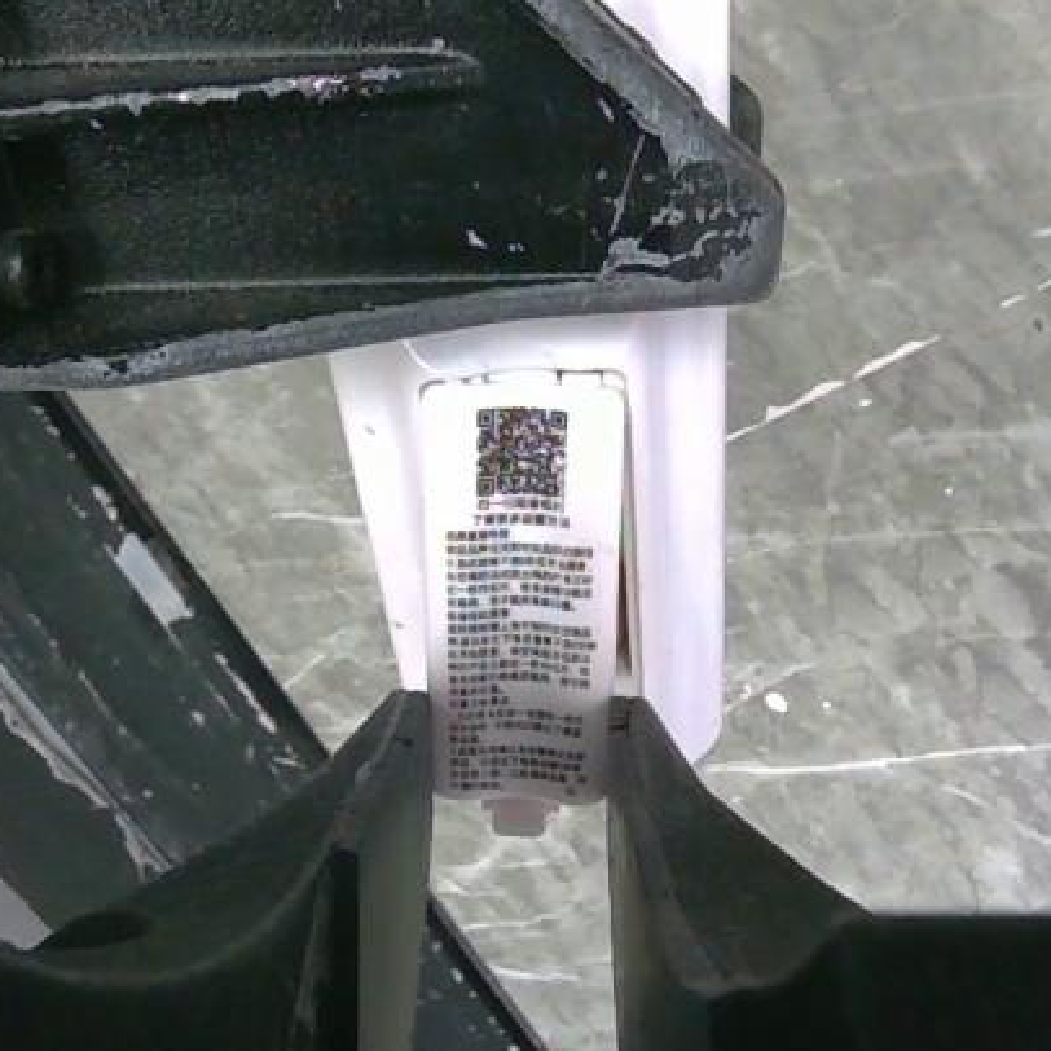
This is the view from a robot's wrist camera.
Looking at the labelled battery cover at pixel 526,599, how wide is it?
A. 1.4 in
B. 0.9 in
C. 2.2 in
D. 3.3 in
B
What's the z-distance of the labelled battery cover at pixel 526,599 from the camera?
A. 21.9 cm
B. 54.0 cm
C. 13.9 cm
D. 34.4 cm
C
